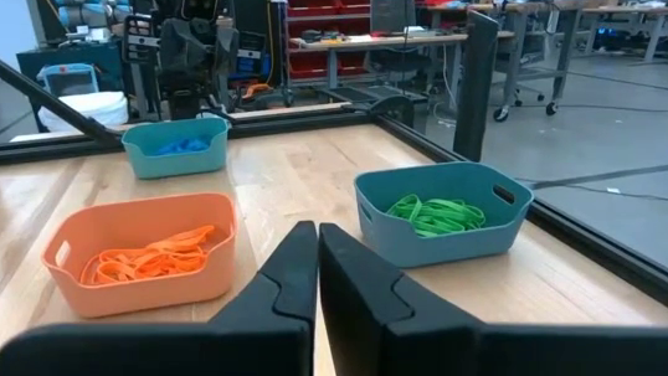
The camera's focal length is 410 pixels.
**narrower than 36 cm, the teal basket at (464, 180)? Yes or no?**
Yes

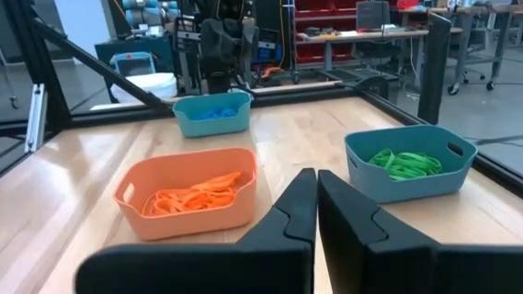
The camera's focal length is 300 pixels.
**narrower than 20 cm, the orange basket at (170, 171)? Yes or no?**
Yes

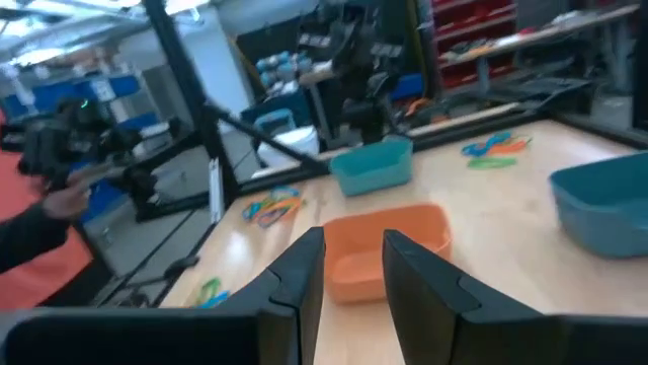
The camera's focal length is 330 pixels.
**narrower than 7 cm, the turquoise basket at (360, 166)? Yes or no?**
No

